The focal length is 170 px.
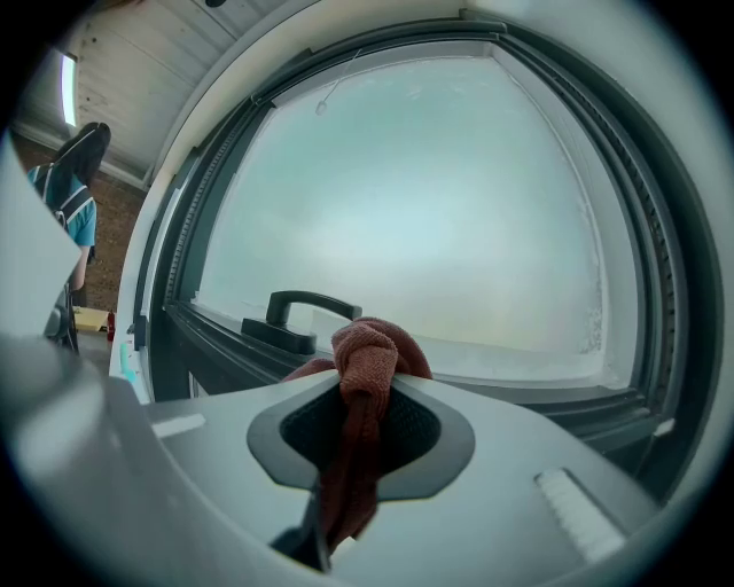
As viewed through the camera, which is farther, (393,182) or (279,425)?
(393,182)

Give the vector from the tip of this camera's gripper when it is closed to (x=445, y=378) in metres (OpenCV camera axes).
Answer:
(0.076, 0.027, 0.030)

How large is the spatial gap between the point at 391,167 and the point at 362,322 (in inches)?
8.39

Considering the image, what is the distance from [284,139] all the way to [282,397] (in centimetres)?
53.7

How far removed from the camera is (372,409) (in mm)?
75

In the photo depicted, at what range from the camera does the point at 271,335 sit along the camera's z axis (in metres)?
0.18

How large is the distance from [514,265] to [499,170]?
0.408 feet

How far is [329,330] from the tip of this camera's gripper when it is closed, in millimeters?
98

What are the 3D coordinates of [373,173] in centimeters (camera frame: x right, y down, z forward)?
(0.8, -15.9, 21.5)

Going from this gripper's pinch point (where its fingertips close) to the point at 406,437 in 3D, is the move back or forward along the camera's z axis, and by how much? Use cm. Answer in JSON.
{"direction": "back", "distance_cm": 3.9}

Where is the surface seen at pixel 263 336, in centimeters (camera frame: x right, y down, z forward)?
(-12.1, 5.6, 18.0)

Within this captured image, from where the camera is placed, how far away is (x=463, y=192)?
170mm

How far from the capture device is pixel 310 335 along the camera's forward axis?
17.4 cm

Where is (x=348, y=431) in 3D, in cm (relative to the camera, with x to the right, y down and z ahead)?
(-1.0, 7.2, 7.2)

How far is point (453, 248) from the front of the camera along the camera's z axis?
166 millimetres

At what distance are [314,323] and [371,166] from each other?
0.23 m

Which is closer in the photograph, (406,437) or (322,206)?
(406,437)

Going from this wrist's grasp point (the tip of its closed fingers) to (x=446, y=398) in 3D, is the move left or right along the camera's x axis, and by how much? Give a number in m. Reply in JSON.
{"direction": "right", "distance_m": 0.043}

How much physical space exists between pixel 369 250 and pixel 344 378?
5.76 inches

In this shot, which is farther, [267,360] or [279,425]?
[267,360]

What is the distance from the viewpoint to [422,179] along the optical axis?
189 mm

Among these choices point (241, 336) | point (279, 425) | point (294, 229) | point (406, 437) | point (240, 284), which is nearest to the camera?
point (279, 425)

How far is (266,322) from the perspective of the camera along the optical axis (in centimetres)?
18.6

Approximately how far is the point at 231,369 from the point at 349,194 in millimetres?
254

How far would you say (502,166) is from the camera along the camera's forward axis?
0.16m

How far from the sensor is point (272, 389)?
6.7cm

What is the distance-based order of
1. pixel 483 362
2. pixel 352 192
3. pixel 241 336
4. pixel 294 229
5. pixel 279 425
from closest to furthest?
pixel 279 425, pixel 483 362, pixel 241 336, pixel 352 192, pixel 294 229
